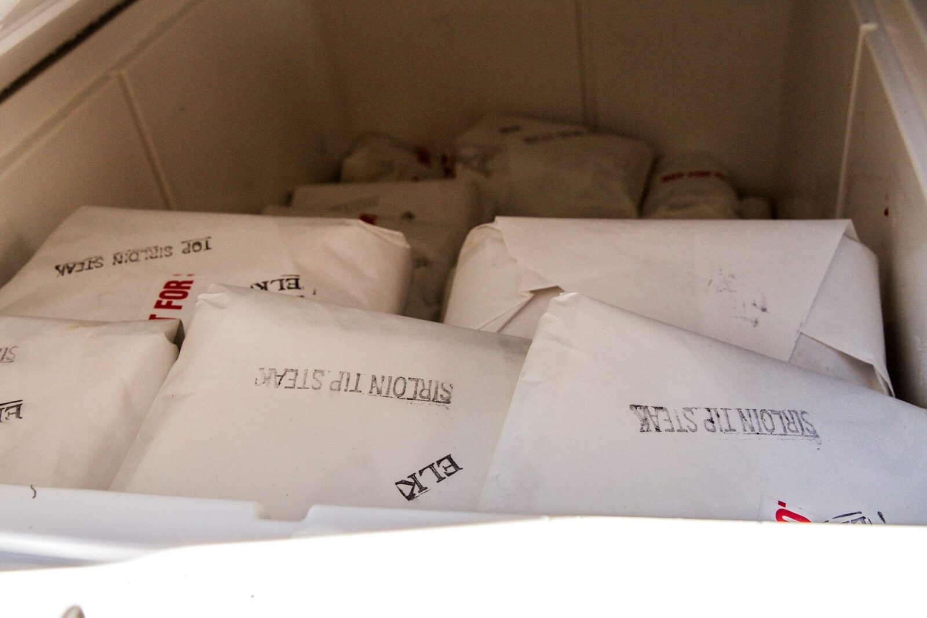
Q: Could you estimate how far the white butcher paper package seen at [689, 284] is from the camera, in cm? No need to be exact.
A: It's roughly 59 cm from the lens.
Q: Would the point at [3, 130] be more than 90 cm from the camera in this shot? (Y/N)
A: N
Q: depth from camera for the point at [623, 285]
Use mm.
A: The point at [623, 285] sits about 587 mm away.
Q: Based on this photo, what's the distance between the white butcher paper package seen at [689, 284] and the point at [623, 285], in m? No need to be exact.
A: Close to 0.03 m.
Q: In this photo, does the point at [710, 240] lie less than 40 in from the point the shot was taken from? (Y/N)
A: Y
